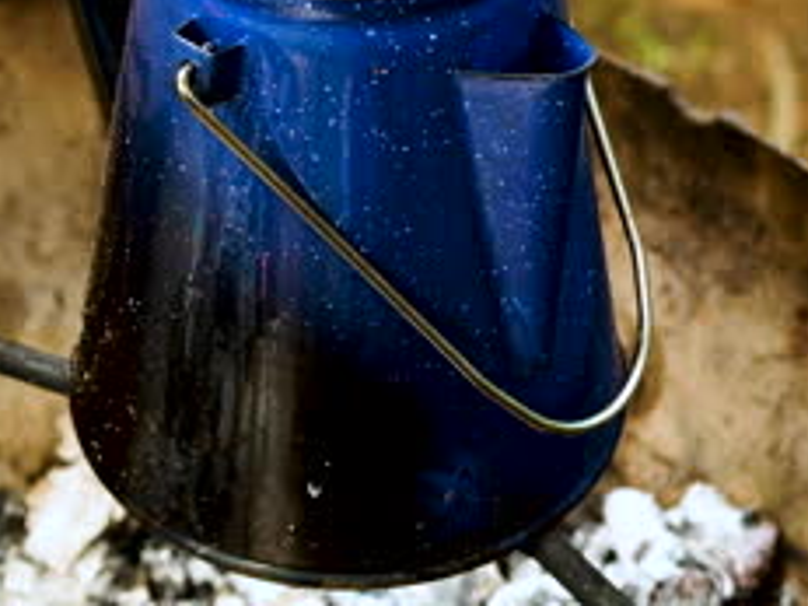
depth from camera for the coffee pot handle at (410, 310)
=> About 35.0 inches
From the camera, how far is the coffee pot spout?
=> About 35.7 inches
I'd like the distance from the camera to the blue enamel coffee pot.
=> About 35.1 inches
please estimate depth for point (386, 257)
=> About 35.5 inches
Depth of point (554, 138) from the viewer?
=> About 35.6 inches
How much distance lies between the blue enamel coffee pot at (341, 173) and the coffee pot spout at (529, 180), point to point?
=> About 2.2 inches
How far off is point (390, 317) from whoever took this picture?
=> About 36.0 inches
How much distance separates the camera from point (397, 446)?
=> About 36.9 inches
